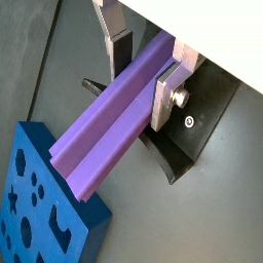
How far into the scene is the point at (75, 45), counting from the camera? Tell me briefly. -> Close to 291 mm.
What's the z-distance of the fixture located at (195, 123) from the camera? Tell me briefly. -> Its depth is about 172 mm.
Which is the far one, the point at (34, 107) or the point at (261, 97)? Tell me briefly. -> The point at (34, 107) is further.
